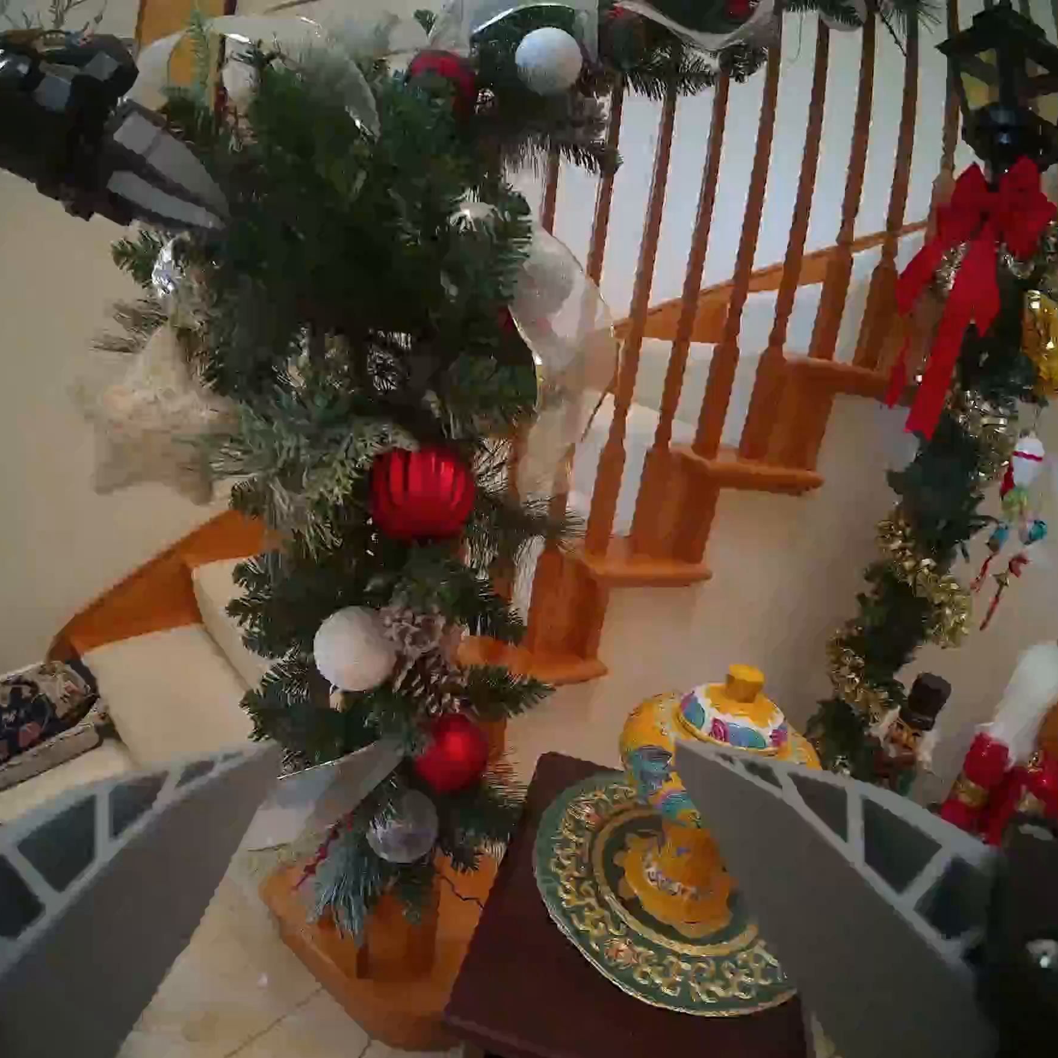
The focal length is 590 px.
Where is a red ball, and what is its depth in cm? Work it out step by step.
Location: (421, 491)
Edges: (371, 492), (475, 492)
Size in pixels = 475 − 371 = 104 px
Real size ≈ 7.2 cm
Distance from the camera = focal length × real size ÷ size in pixels = 590 × 7.2 ÷ 104 = 40.8 cm
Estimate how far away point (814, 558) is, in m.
1.024
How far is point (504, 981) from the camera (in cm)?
39.3
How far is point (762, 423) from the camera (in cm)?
102.4
